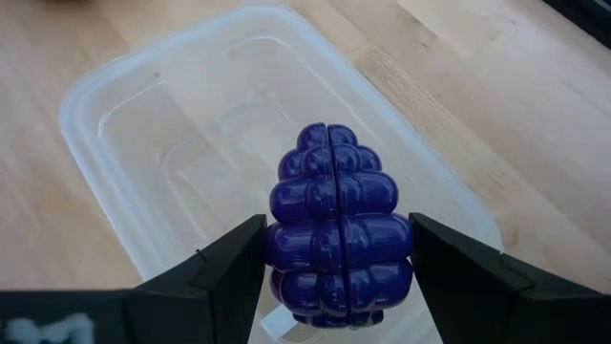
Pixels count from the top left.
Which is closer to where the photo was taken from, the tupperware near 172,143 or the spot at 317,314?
the spot at 317,314
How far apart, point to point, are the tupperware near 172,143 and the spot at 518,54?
26.6 cm
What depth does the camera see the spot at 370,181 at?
9.3 cm
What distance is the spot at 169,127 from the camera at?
18.7 cm
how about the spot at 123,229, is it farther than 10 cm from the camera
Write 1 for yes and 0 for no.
1
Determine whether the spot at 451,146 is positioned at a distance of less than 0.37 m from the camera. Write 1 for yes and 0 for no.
1
